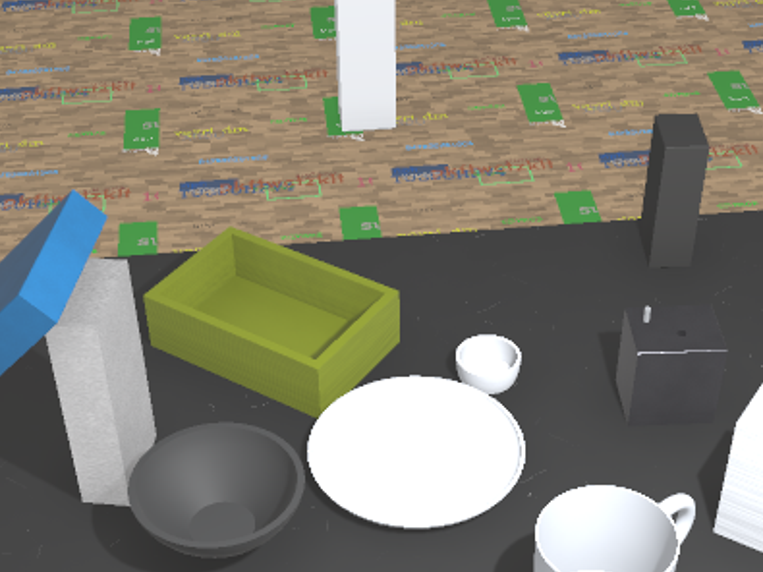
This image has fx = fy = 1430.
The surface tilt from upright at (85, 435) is 0°.
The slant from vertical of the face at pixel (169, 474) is 35°.
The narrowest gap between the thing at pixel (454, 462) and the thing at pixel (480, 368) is 0.005 meters.
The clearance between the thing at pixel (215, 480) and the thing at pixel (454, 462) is 0.026 meters.
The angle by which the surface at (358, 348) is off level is 89°.
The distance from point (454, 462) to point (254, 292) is 0.238 meters.
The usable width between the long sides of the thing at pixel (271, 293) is 0.089 meters.
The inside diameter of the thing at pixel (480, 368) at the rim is 0.042 meters.
